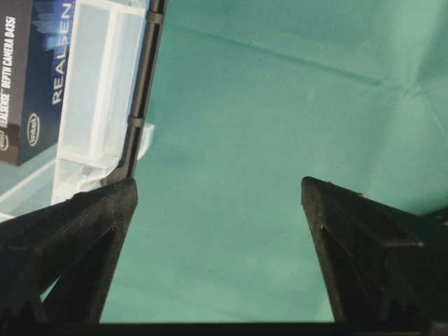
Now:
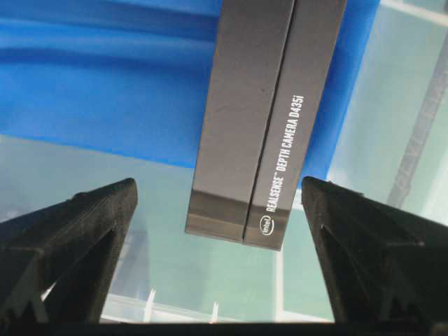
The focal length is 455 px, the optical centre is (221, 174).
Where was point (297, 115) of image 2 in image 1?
[13, 36]
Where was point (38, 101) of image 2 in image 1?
out of view
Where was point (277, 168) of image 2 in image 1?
[3, 85]
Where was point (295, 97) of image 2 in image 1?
[8, 19]
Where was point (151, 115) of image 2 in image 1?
out of view
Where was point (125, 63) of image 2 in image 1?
out of view
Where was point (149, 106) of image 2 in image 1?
out of view
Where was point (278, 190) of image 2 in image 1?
[6, 106]
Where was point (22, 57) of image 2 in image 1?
out of view
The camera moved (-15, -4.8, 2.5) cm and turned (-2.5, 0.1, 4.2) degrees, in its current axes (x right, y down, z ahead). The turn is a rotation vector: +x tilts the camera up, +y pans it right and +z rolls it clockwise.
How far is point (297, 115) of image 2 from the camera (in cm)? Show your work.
Match in image 1: (13, 36)
Lens distortion: small
With the camera's turn undone = (13, 36) rotated by (2.5, -0.1, -4.2) degrees = (-1, 30)
Disparity in x = -1 - 297 = -298 px
Pixels from centre = -1 - 221 = -222 px
Depth = (focal length * move right - pixels from centre * move ahead) / disparity = (455 * (-15) - (-222) * 2.5) / (-298) = (-6825 - (-555)) / (-298) = -6270 / (-298) = 21.0 cm
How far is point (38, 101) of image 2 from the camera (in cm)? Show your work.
Match in image 1: out of view, so can't triangulate
Depth ≈ 31.4 cm
